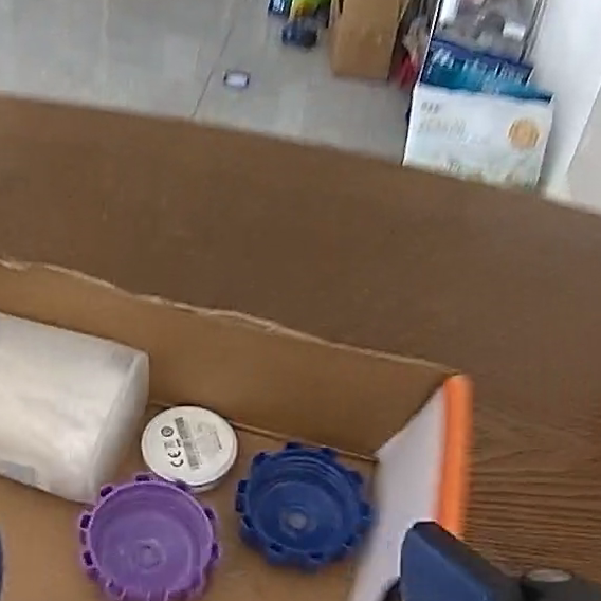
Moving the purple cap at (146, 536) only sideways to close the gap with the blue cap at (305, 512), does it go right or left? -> right
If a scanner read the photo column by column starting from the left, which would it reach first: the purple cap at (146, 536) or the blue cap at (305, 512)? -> the purple cap
